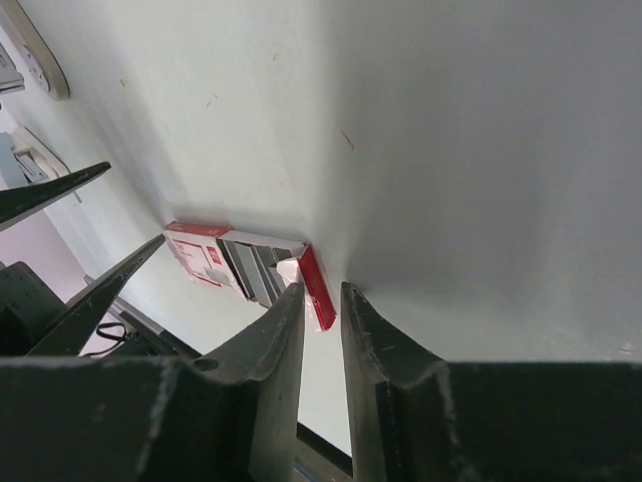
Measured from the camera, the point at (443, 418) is 3 centimetres away.
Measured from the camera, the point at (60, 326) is 20 centimetres away.
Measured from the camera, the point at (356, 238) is 13 centimetres away.
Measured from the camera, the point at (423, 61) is 8 centimetres away.
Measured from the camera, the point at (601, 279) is 8 centimetres away.
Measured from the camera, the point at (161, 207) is 25 centimetres away.
